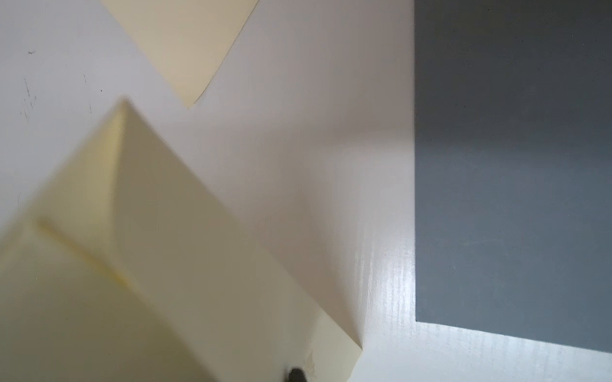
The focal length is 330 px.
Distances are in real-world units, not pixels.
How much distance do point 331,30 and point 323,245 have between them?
120 millimetres

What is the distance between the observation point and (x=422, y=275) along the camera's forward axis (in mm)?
195

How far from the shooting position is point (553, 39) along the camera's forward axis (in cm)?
15.8

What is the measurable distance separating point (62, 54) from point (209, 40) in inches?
6.55

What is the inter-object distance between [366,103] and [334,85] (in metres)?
0.022

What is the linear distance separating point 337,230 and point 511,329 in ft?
0.343

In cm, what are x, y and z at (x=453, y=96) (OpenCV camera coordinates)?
(7.4, -4.4, 17.5)

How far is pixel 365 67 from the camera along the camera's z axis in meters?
0.188

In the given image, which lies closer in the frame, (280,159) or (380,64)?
(380,64)

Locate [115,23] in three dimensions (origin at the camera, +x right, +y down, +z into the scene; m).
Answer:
(-0.150, -0.123, 0.250)

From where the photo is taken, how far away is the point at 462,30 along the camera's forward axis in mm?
169

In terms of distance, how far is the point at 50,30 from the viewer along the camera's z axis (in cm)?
28.2

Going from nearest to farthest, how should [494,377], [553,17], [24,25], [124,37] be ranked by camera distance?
[553,17] → [494,377] → [124,37] → [24,25]

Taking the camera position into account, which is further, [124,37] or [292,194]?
[124,37]

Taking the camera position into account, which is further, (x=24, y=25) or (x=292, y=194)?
(x=24, y=25)

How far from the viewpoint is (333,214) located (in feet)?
0.686

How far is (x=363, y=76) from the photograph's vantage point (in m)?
0.190

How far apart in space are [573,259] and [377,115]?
11.5 cm

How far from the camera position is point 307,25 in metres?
0.196

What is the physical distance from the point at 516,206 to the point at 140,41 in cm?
26.6

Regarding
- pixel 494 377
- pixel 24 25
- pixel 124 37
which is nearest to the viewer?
pixel 494 377

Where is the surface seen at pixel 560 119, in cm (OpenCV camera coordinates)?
(11.5, -3.0, 16.1)

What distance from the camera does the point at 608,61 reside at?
152 mm
